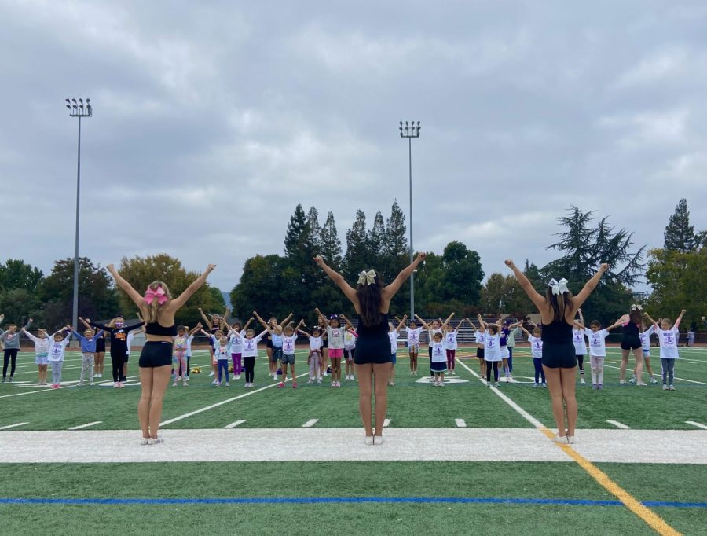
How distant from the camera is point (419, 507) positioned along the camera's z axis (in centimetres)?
424

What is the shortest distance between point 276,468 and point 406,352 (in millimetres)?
30888

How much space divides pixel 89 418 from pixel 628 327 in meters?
12.5

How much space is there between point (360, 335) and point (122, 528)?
320 centimetres

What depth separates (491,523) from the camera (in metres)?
3.90

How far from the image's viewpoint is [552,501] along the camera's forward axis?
14.4 ft

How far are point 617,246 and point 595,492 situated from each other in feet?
211

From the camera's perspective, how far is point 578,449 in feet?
20.6

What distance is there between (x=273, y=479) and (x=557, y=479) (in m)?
2.54

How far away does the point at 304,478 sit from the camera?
5.09m

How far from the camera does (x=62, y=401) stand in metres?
12.3

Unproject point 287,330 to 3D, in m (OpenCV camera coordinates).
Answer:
(-1.71, 1.63, 14.70)

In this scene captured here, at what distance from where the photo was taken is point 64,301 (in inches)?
2736

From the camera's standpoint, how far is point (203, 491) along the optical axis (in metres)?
4.74

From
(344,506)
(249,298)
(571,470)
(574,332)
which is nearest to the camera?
(344,506)

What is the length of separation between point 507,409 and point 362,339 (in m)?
4.84

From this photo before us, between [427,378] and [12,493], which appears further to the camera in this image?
[427,378]

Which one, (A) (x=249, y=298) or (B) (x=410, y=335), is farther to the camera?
(A) (x=249, y=298)

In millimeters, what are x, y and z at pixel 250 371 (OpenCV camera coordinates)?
(-2724, 2745, 14992)

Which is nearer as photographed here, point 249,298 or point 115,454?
point 115,454

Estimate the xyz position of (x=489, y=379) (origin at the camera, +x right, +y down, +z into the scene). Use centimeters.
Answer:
(375, 308, 1552)

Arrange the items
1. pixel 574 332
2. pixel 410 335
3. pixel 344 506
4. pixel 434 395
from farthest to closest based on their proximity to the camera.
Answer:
pixel 410 335
pixel 574 332
pixel 434 395
pixel 344 506

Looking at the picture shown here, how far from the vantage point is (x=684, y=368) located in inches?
858
